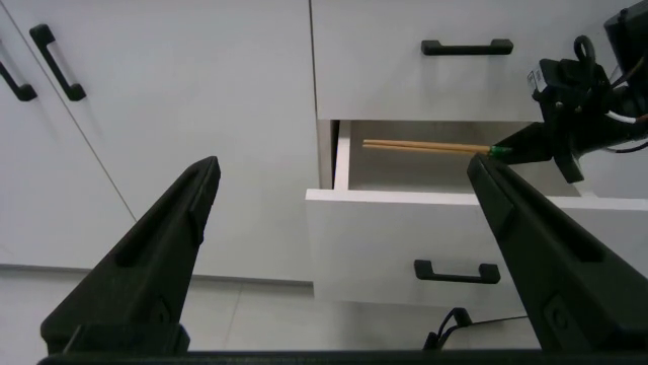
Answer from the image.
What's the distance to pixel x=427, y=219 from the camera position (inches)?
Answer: 14.9
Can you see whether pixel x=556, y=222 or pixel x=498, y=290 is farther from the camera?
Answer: pixel x=498, y=290
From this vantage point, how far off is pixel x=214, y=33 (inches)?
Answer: 16.6
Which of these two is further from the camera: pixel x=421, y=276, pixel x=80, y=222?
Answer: pixel x=80, y=222
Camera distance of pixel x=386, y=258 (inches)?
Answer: 16.8
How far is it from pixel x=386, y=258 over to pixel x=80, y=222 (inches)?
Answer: 25.6
